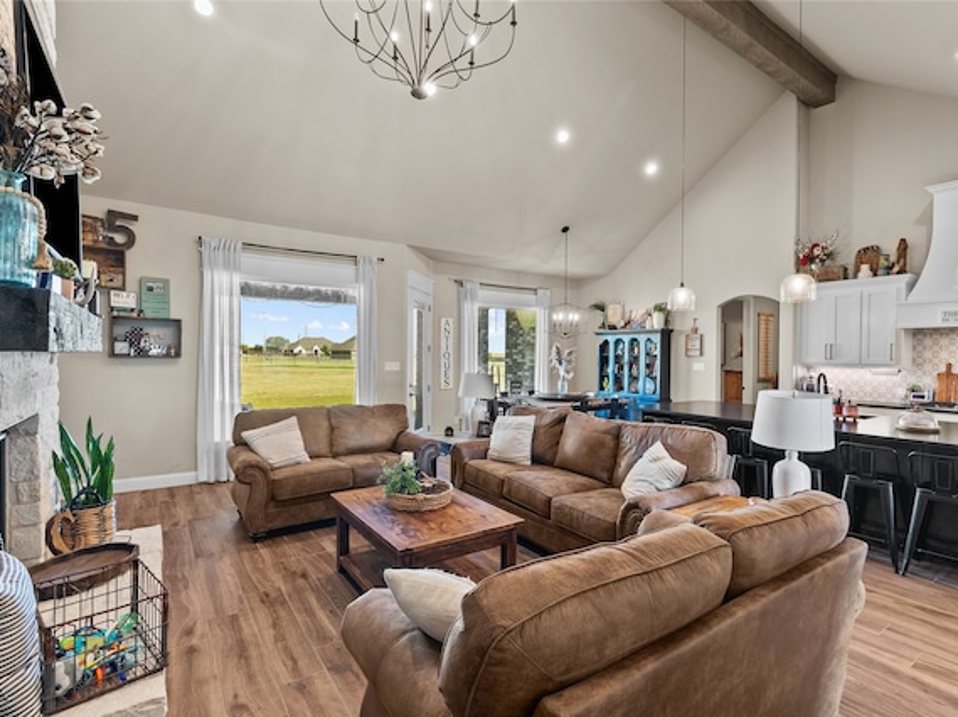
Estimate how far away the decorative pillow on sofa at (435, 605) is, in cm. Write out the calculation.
Edges: (386, 585), (476, 585)
Real size ≈ 24.4 cm
Size in the image = 476 − 386 = 90 px
Focal length ≈ 520 px
Distance = focal length × real size ÷ size in the image = 520 × 24.4 ÷ 90 = 141.0 cm
